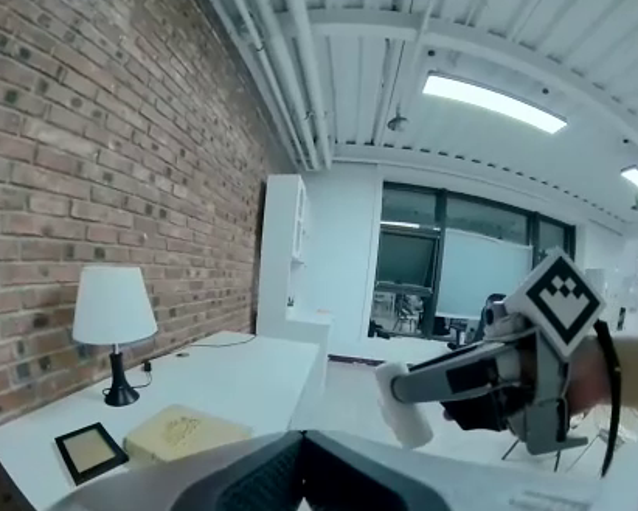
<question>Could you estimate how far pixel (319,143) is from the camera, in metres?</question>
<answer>2.434m</answer>
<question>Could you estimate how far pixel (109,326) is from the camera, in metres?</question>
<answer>0.374m</answer>
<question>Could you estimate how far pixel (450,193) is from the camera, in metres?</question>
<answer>3.160m</answer>
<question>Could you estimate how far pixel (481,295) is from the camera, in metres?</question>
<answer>2.975m</answer>
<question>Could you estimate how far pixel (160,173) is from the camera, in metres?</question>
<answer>0.798m</answer>
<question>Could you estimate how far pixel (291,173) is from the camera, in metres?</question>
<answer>2.792m</answer>
